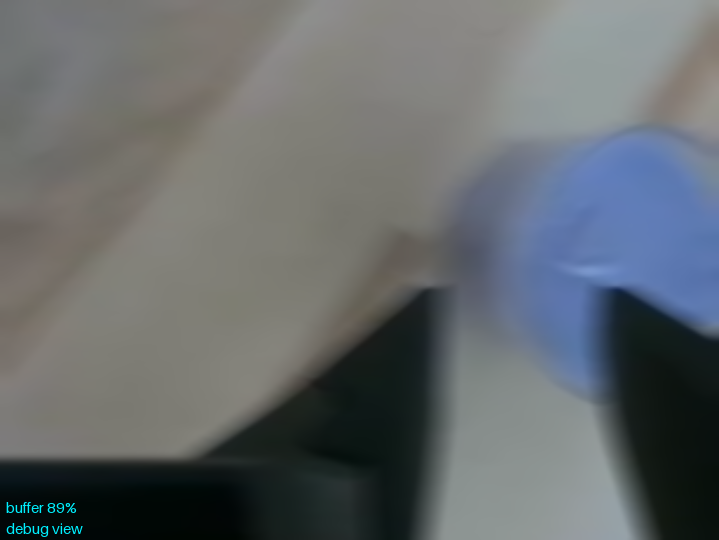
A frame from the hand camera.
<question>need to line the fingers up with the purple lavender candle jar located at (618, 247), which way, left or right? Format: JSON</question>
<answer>{"value": "right"}</answer>
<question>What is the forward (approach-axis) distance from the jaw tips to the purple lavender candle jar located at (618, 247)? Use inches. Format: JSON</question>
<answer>{"value_in": 1.2}</answer>
